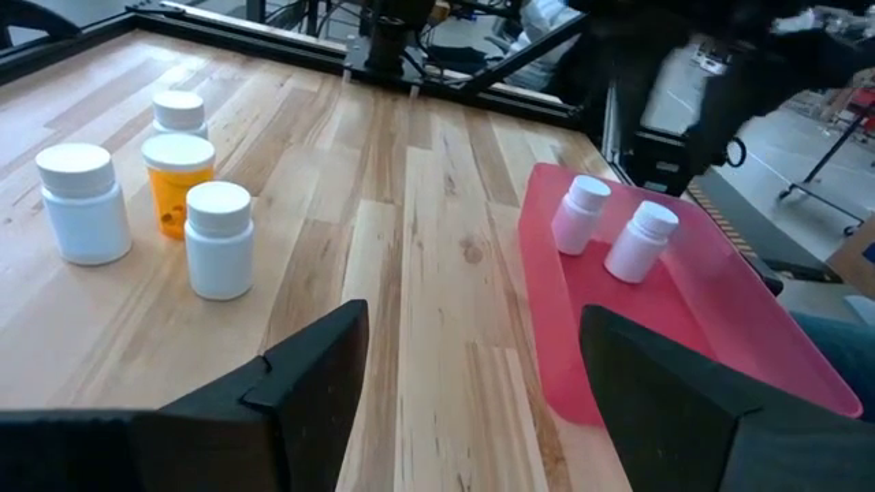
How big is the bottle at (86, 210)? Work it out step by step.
True size: about 7.8 cm
Edges: (67, 143), (101, 263)
Size in pixels = sqrt((101 - 67)^2 + (263 - 143)^2) = 125 px
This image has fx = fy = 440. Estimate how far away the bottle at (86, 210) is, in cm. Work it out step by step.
Distance = focal length * true size / size in pixels = 440 * 7.8 / 125 = 27.5 cm
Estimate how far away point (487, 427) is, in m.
0.270
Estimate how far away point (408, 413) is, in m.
0.265
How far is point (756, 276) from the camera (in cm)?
36.1
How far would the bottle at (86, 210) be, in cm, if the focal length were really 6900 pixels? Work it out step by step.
Distance = focal length * true size / size in pixels = 6900 * 7.8 / 125 = 430.6 cm
